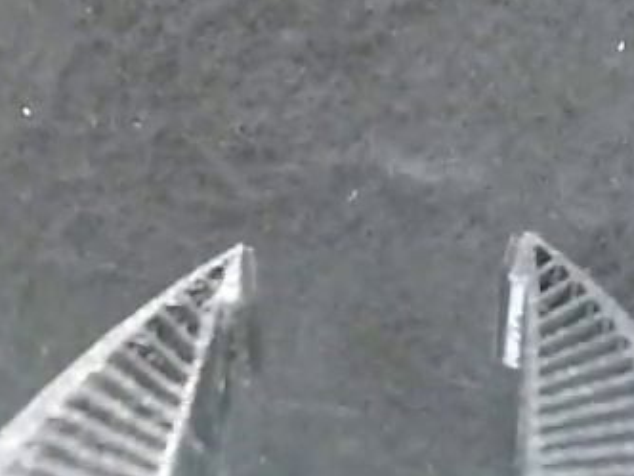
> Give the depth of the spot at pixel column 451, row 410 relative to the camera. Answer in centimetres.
Roughly 14.6 centimetres.
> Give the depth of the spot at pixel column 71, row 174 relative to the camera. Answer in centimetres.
Roughly 15.3 centimetres.
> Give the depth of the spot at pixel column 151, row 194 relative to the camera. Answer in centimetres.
Roughly 15.2 centimetres.
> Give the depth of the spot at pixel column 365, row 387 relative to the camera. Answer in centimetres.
Roughly 14.7 centimetres.
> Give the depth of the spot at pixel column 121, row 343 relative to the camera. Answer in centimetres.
Roughly 11.0 centimetres.
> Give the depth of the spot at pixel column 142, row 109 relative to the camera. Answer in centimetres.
Roughly 15.3 centimetres.
